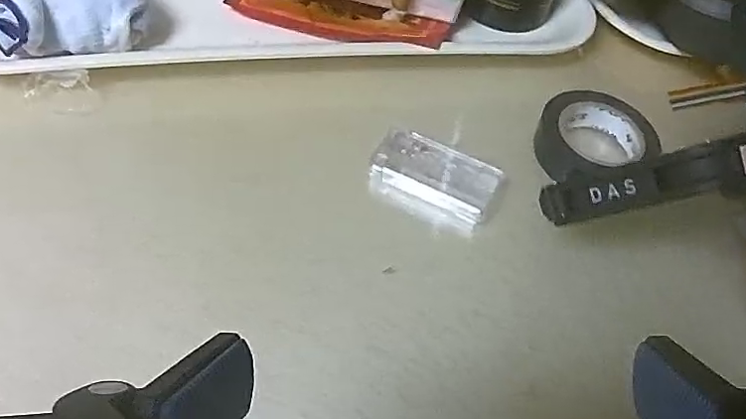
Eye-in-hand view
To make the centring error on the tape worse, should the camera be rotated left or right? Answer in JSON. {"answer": "left"}
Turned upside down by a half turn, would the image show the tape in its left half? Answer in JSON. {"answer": "yes"}
